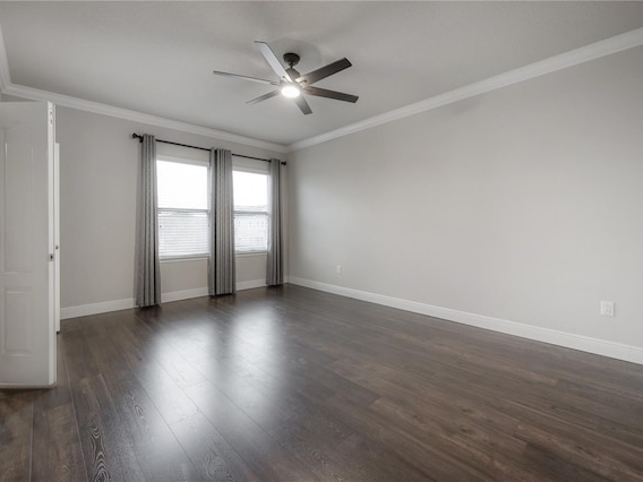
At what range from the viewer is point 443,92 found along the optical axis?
3.75m

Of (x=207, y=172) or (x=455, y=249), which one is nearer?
(x=455, y=249)

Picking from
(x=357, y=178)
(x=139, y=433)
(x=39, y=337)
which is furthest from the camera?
(x=357, y=178)

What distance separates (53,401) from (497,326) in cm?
406

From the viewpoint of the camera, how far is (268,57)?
2425mm

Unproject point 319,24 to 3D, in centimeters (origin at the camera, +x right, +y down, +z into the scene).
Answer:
(-1, -175, 249)

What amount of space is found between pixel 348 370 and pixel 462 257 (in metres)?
2.11

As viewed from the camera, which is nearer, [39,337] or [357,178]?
[39,337]

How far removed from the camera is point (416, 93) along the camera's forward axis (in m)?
3.78

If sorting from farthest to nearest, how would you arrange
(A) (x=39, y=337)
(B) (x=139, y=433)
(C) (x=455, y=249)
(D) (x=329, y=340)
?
(C) (x=455, y=249) > (D) (x=329, y=340) > (A) (x=39, y=337) > (B) (x=139, y=433)

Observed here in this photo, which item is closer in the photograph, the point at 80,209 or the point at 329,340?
the point at 329,340

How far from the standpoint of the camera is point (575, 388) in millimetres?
2282

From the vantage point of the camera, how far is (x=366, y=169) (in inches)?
192

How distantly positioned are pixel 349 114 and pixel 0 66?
12.6ft

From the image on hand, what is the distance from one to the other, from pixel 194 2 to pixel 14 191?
1873 millimetres

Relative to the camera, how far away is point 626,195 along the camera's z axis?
270 centimetres

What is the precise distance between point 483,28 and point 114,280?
5.13 meters

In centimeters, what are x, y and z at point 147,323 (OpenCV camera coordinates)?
(-213, 100, 378)

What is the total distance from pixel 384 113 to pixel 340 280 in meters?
2.74

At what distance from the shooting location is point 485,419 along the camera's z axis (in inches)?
75.4

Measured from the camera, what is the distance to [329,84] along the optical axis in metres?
3.51

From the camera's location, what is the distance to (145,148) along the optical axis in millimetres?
4439

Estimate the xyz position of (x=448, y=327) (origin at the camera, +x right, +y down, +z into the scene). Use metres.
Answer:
(1.49, 1.02, 3.61)
